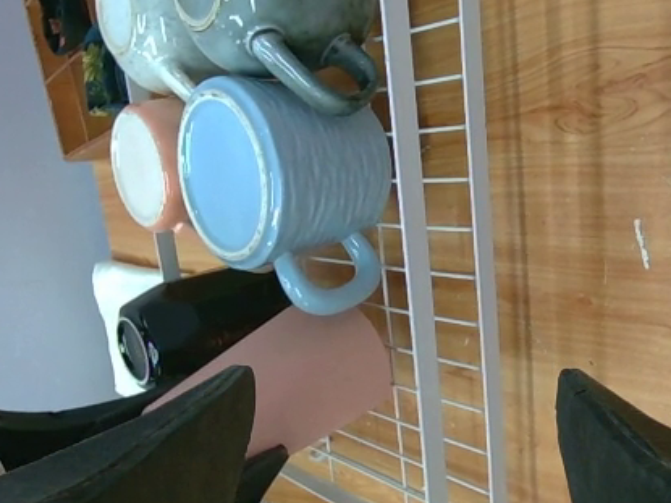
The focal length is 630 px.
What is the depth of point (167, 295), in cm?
40.3
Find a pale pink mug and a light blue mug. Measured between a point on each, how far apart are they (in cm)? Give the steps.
Pale pink mug: at (146, 130), depth ≈ 37.2 cm
Light blue mug: at (282, 178), depth ≈ 30.3 cm
Difference across the image ≈ 10.7 cm
Depth difference = 37.2 − 30.3 = 6.9 cm
Total distance = √(difference across the image² + depth difference²) = √(10.7² + 6.9²) = 12.7 cm
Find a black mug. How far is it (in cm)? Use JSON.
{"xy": [188, 319], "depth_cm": 39.5}
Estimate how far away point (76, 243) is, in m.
0.83
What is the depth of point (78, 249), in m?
0.83
